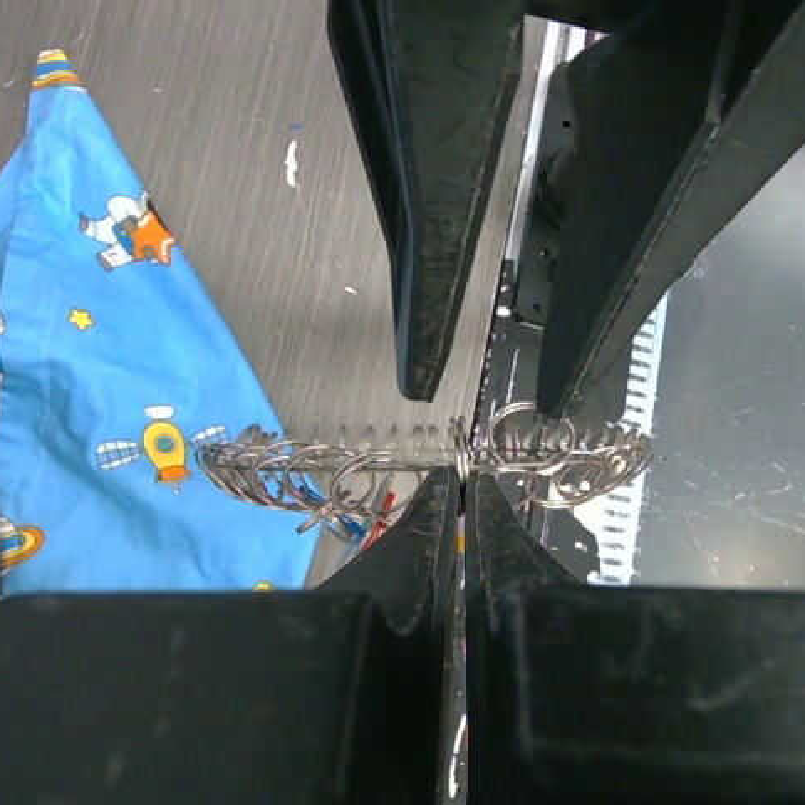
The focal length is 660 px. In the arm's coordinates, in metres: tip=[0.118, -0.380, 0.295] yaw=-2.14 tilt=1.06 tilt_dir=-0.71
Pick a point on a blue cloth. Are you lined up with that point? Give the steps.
Blue cloth: at (121, 369)
Where the gripper would land if lowered vertically: (353, 501)
Error right in the image ≈ -0.133 m
Error up in the image ≈ 0.070 m
Image right, in the arm's axes = (cos(yaw), sin(yaw)) = (cos(-2.14), sin(-2.14)) = (-0.539, -0.842)
Image up, in the arm's axes = (-sin(yaw), cos(yaw)) = (0.842, -0.539)
Move = error right × image right + error up × image up = -0.133 × (-0.539, -0.842) + 0.070 × (0.842, -0.539) = (0.131, 0.074) m
Target = tip + move = (0.118, -0.380) + (0.131, 0.074) = (0.249, -0.306) m
Length of the move = √(0.131² + 0.074²) = 0.150 m
Lined up (within 0.02 m)? 0.150 ≥ 0.02, so no
